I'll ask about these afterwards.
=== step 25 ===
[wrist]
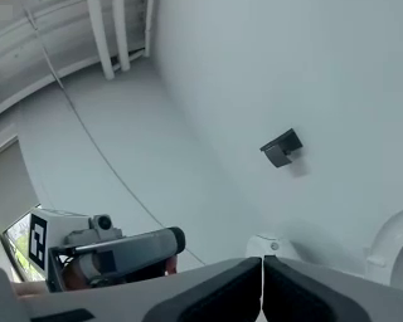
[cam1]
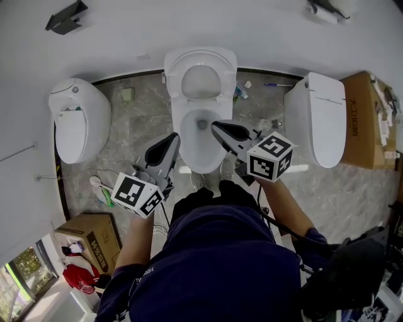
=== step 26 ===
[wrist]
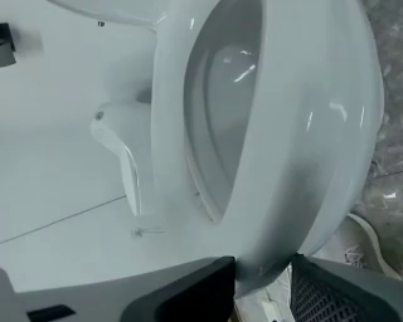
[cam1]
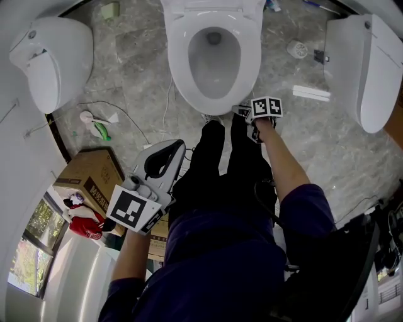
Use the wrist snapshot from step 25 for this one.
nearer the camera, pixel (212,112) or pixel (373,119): pixel (373,119)
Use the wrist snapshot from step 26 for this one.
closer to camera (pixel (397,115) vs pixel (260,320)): pixel (397,115)
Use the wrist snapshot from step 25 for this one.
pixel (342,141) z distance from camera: 56.2 cm
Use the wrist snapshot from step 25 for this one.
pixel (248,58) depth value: 79.3 cm
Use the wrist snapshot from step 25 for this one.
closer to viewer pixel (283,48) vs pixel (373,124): pixel (373,124)
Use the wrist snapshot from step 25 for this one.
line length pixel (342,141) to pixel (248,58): 55.4 cm
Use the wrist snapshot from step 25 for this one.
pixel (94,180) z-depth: 162.3 cm
